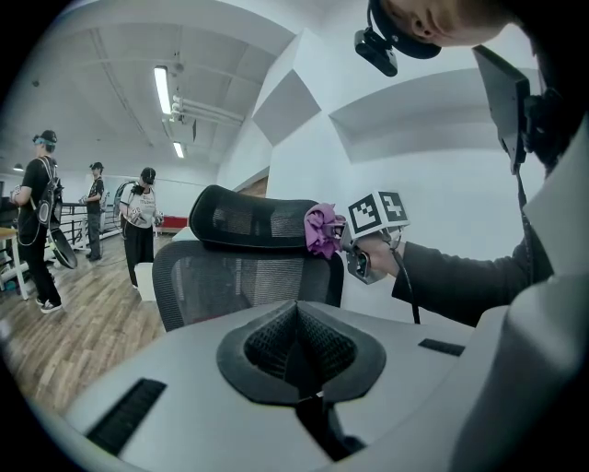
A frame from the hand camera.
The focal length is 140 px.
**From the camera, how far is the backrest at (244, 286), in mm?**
~355 mm.

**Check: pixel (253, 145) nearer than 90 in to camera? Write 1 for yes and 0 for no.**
1

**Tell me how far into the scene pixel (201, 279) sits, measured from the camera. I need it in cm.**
~29.6 cm.

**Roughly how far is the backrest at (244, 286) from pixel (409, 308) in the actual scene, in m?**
~0.509 m.

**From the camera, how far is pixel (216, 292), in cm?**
~31.4 cm.

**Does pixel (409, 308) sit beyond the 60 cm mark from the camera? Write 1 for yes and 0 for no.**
0

